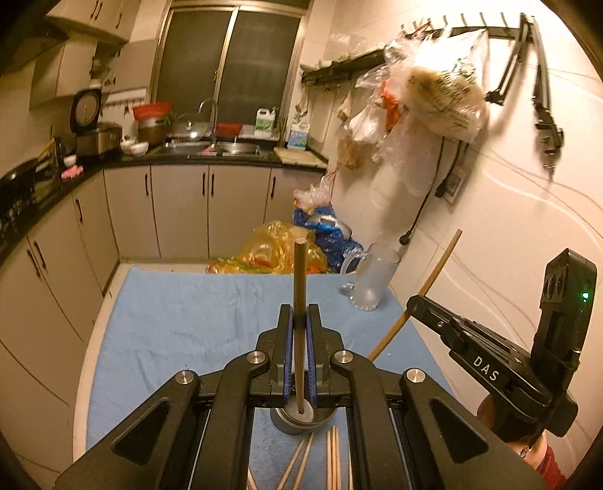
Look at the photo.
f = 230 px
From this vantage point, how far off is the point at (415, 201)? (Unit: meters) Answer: Estimated at 0.683 meters.
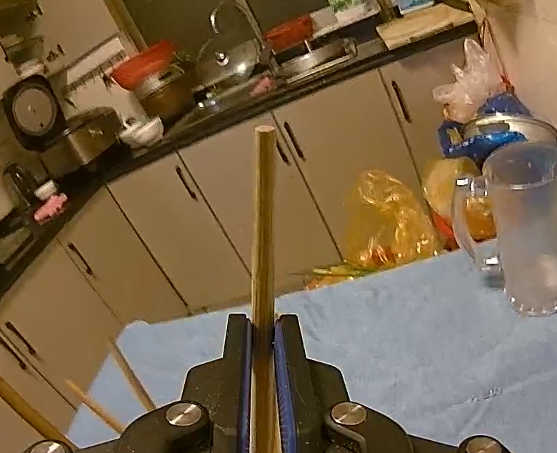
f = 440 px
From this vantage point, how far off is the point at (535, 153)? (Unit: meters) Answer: Estimated at 0.337 meters.
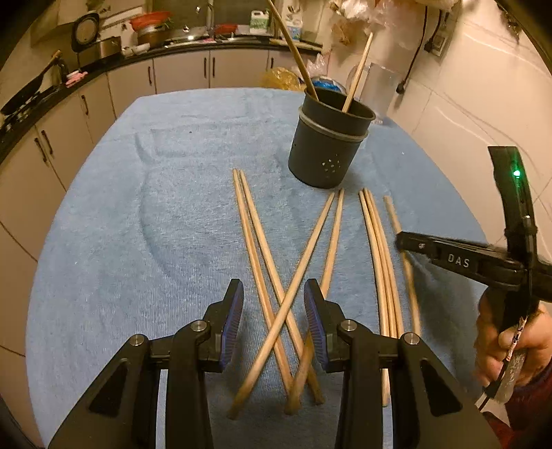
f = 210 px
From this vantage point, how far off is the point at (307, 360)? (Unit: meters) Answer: Estimated at 0.128 meters.
